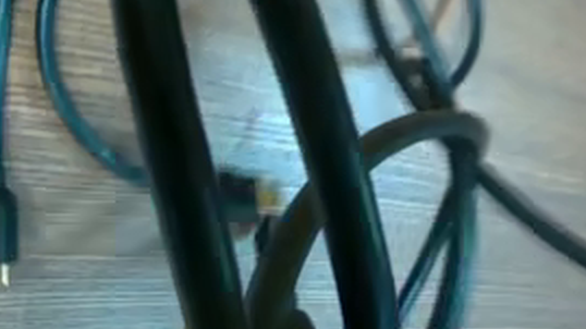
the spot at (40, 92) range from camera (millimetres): 220
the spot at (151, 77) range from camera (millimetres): 64
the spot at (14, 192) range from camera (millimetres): 224
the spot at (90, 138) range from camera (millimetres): 232
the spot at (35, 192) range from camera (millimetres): 228
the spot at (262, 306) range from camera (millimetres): 89
